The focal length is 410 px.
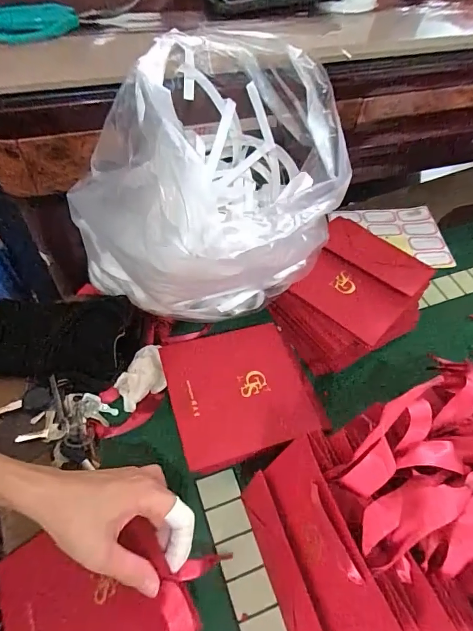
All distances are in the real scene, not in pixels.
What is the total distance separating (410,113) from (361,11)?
5.26 inches

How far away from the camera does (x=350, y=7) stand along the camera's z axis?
0.482 meters

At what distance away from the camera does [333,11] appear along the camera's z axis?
1.584 feet

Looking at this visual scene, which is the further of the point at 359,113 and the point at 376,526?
the point at 359,113

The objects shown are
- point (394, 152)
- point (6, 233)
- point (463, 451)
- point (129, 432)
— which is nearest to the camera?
point (463, 451)

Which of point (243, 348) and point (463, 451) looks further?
point (243, 348)

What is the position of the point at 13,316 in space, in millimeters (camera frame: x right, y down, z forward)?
(-266, 1, 491)

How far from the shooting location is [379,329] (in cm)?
44.7

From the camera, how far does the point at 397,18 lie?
49.6 centimetres

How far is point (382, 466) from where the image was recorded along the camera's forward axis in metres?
0.280

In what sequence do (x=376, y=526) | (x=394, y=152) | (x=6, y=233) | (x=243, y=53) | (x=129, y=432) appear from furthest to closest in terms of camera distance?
(x=6, y=233), (x=394, y=152), (x=129, y=432), (x=243, y=53), (x=376, y=526)

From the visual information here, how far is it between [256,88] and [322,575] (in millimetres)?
437

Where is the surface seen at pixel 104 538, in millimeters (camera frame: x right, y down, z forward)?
(-98, 166, 307)

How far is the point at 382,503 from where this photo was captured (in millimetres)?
282

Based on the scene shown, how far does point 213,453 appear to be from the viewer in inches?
15.72

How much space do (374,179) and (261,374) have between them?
367 millimetres

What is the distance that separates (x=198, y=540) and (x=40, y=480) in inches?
6.24

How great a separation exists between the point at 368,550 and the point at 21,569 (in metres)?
0.299

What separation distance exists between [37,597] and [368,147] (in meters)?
0.593

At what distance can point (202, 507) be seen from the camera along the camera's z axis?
1.325 ft

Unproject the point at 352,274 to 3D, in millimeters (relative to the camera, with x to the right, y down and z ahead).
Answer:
(135, -47, 479)

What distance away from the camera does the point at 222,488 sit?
41.5 cm

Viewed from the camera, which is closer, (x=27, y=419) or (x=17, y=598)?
(x=17, y=598)
